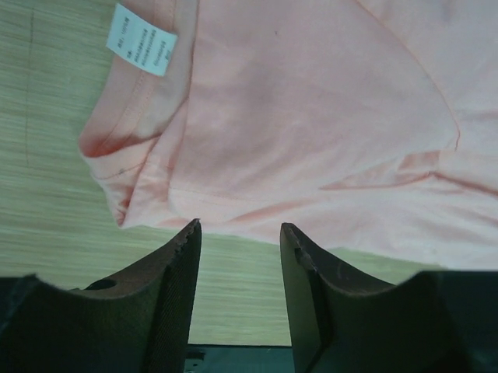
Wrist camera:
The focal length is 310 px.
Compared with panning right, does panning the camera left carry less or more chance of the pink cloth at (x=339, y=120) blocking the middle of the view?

Less

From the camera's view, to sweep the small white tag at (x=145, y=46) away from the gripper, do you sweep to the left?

Yes

